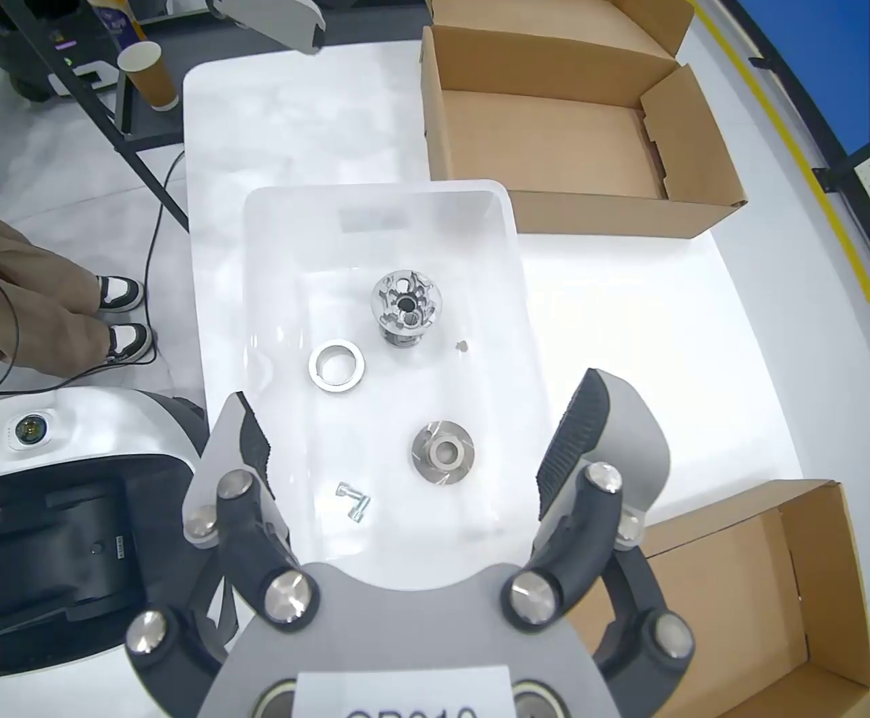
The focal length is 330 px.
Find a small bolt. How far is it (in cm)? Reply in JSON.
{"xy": [357, 513], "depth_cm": 26.6}
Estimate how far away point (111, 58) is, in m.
0.884
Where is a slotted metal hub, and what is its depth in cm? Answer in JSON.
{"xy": [406, 306], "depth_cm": 26.3}
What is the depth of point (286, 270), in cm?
30.4
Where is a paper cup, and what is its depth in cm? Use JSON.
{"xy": [147, 74], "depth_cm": 51.9}
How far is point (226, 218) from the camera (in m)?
0.322
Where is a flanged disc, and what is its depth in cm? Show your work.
Pixel: (442, 452)
Edges: (411, 452), (474, 452)
Span in pixels = 474 - 411 = 63 px
Actual span ≈ 5.4 cm
Distance = focal length · actual span / span in pixels = 330 · 5.4 / 63 = 28.3 cm
